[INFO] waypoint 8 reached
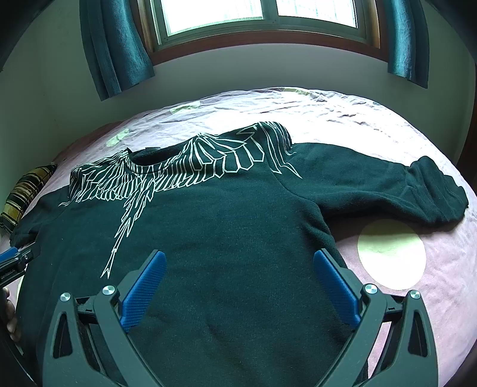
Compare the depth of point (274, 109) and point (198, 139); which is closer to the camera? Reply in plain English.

point (198, 139)

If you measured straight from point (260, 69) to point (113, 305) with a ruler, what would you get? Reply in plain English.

About 85.3 cm, straight-line.

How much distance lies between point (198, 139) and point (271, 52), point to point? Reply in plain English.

~60.9 cm

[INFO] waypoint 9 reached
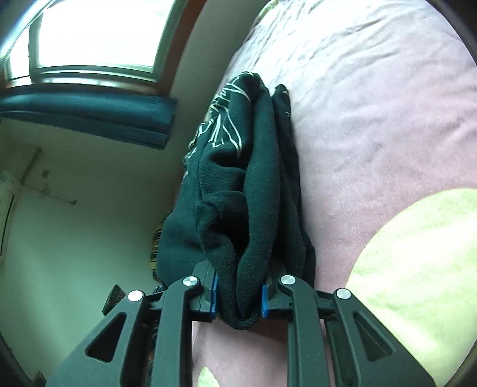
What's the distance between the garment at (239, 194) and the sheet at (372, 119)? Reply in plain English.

9.7 cm

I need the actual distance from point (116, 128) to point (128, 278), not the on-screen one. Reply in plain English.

Roughly 94.9 cm.

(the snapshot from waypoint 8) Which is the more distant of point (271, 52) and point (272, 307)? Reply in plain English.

Point (271, 52), by depth.

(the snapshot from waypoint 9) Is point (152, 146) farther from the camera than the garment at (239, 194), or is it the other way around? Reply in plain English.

Point (152, 146), I'd say.

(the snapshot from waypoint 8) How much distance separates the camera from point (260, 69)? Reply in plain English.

About 64.1 cm from the camera.

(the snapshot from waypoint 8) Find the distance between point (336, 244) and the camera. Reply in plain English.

Roughly 17.4 cm.

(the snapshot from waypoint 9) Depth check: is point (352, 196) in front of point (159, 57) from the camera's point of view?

yes

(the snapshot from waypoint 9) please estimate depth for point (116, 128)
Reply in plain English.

70.9 cm or so.

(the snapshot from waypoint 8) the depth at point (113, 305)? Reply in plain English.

The camera is 5.8 cm from point (113, 305).

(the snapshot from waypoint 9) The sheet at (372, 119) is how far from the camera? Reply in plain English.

Roughly 8.2 cm from the viewpoint.

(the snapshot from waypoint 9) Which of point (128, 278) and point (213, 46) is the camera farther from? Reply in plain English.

point (128, 278)

